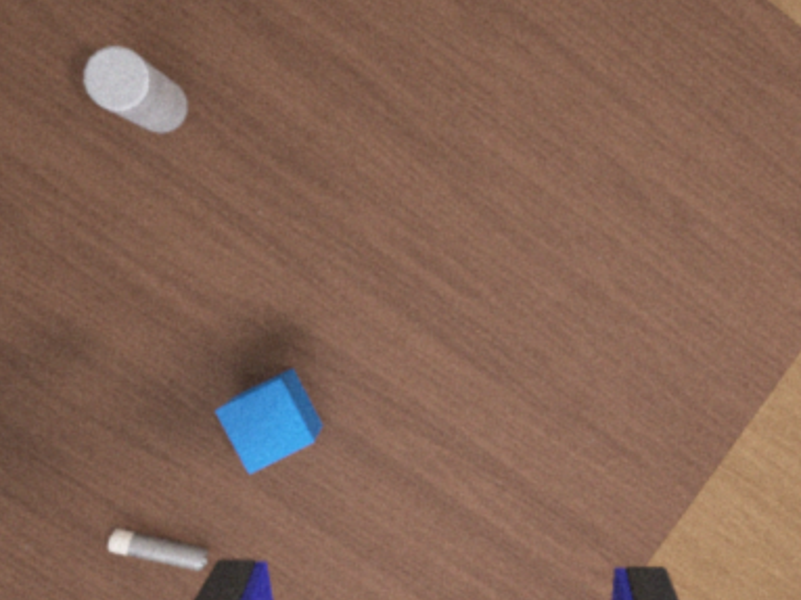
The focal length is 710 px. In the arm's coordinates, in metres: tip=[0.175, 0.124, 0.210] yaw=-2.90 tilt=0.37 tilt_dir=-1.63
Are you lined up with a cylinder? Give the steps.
Cylinder: at (134, 90)
Where the gripper would land: (423, 389)
Error right in the picture ≈ -0.115 m
Error up in the picture ≈ 0.130 m
Picture right, in the arm's axes = (cos(yaw), sin(yaw)) = (cos(-2.90), sin(-2.90)) = (-0.971, -0.239)
Picture up, in the arm's axes = (-sin(yaw), cos(yaw)) = (0.239, -0.971)
Move = error right · picture right + error up · picture up = -0.115 · (-0.971, -0.239) + 0.130 · (0.239, -0.971) = (0.143, -0.099) m
New position = tip + move = (0.175, 0.124) + (0.143, -0.099) = (0.318, 0.025) m
Length of the move = √(0.143² + (-0.099)²) = 0.174 m
Lined up (within 0.02 m)? 0.174 ≥ 0.02, so no
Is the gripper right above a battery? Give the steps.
Battery: at (157, 550)
Where the gripper would land: (423, 389)
Error right in the picture ≈ -0.126 m
Error up in the picture ≈ -0.074 m
Picture right, in the arm's axes = (cos(yaw), sin(yaw)) = (cos(-2.90), sin(-2.90)) = (-0.971, -0.239)
Picture up, in the arm's axes = (-sin(yaw), cos(yaw)) = (0.239, -0.971)
Move = error right · picture right + error up · picture up = -0.126 · (-0.971, -0.239) + (-0.074) · (0.239, -0.971) = (0.105, 0.102) m
New position = tip + move = (0.175, 0.124) + (0.105, 0.102) = (0.280, 0.226) m
Length of the move = √(0.105² + 0.102²) = 0.146 m
Lined up (within 0.02 m)? 0.146 ≥ 0.02, so no
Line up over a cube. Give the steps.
Cube: at (270, 421)
Where the gripper would land: (423, 389)
Error right in the picture ≈ -0.069 m
Error up in the picture ≈ -0.007 m
Picture right, in the arm's axes = (cos(yaw), sin(yaw)) = (cos(-2.90), sin(-2.90)) = (-0.971, -0.239)
Picture up, in the arm's axes = (-sin(yaw), cos(yaw)) = (0.239, -0.971)
Move = error right · picture right + error up · picture up = -0.069 · (-0.971, -0.239) + (-0.007) · (0.239, -0.971) = (0.065, 0.023) m
New position = tip + move = (0.175, 0.124) + (0.065, 0.023) = (0.240, 0.147) m
Length of the move = √(0.065² + 0.023²) = 0.069 m
Already lined up (within 0.02 m)? 0.069 ≥ 0.02, so no
